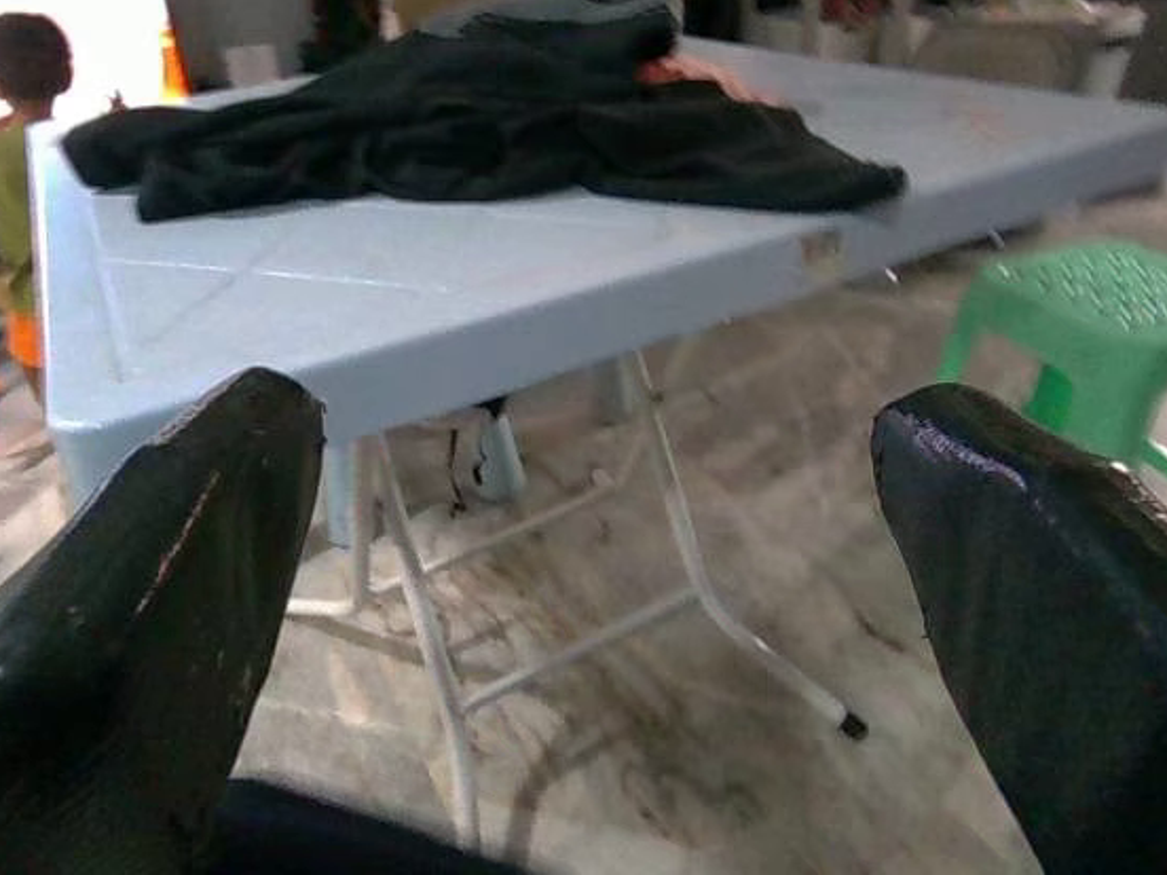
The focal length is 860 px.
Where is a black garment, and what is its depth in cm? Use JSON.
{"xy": [468, 119], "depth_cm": 52.0}
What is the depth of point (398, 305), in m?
0.379
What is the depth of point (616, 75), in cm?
56.9
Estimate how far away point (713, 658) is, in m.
1.067
